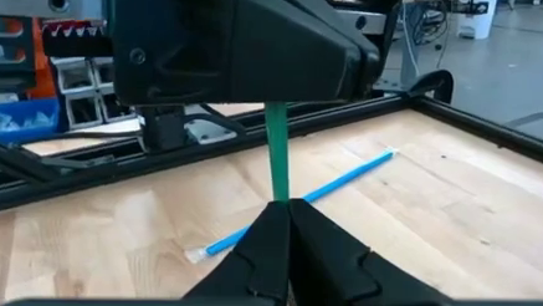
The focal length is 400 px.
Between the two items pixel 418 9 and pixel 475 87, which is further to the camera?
pixel 475 87

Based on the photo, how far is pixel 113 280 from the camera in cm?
31.1

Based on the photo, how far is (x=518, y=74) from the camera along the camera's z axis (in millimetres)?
3360

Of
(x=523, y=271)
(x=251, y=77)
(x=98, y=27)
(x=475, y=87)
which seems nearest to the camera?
(x=251, y=77)

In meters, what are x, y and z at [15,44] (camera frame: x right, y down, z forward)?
(-0.085, -0.036, 0.126)

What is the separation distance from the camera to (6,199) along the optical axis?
0.395m

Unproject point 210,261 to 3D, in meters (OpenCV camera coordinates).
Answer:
(-0.051, 0.090, 0.329)

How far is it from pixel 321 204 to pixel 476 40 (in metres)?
4.683

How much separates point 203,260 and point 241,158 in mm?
176

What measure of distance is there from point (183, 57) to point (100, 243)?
0.287 meters

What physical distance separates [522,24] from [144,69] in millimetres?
5685

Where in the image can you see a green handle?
(275, 132)

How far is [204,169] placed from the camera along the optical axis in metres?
0.463

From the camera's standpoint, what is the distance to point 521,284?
303mm

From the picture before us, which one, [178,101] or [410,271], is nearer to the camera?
[178,101]

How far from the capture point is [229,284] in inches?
2.40

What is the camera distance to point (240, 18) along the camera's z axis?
3.98 inches

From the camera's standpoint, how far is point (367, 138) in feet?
1.721
